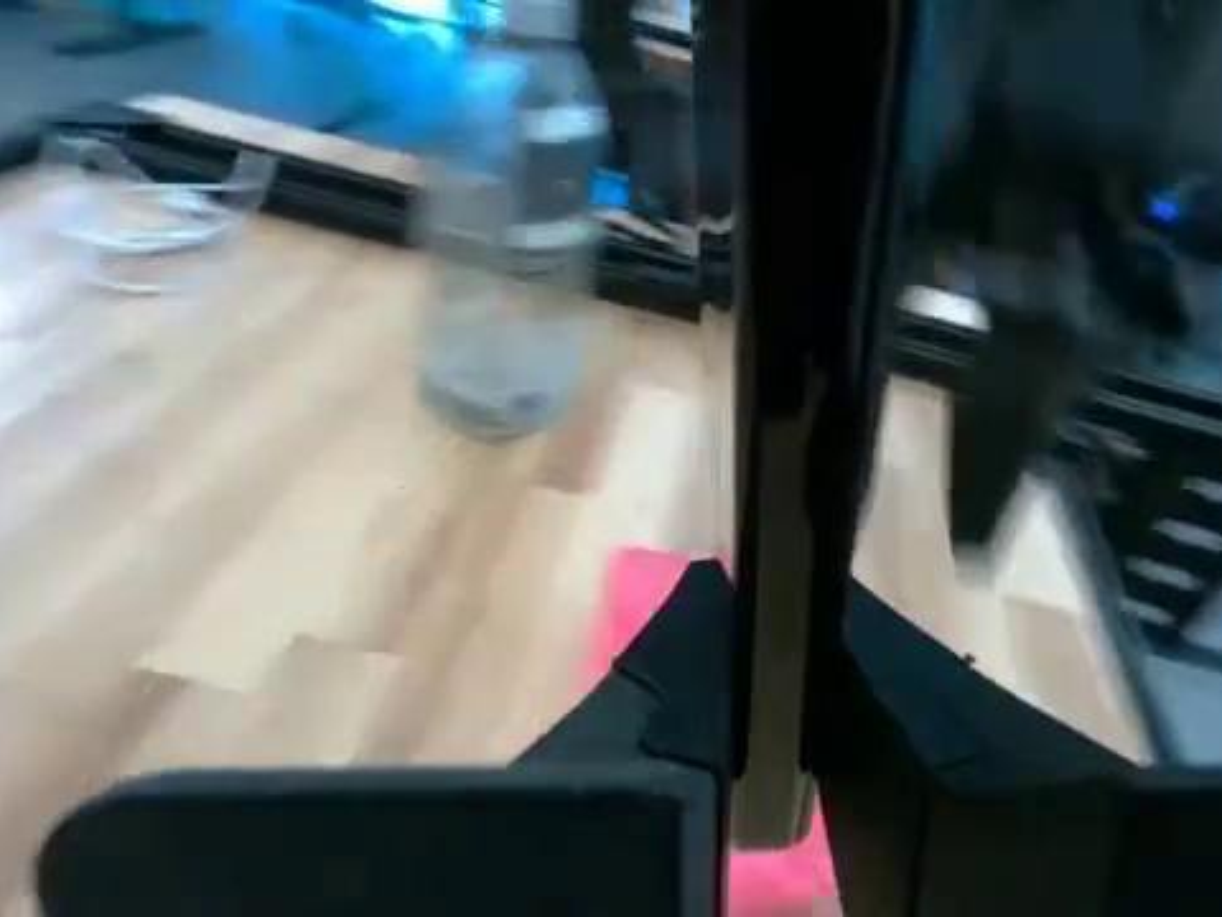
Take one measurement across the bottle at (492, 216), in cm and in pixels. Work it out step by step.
Real size ~ 8.6 cm
Edges: (420, 213), (598, 222)
Size in pixels = sqrt((598 - 420)**2 + (222 - 213)**2) = 178 px
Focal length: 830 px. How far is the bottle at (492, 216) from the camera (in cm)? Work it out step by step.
Distance from the camera = focal length * real size / size in pixels = 830 * 8.6 / 178 = 40.1 cm
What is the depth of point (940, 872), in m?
0.060
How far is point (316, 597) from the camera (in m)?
0.334
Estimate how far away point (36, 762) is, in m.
0.259
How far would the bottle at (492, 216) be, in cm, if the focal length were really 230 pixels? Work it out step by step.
Distance from the camera = focal length * real size / size in pixels = 230 * 8.6 / 178 = 11.1 cm
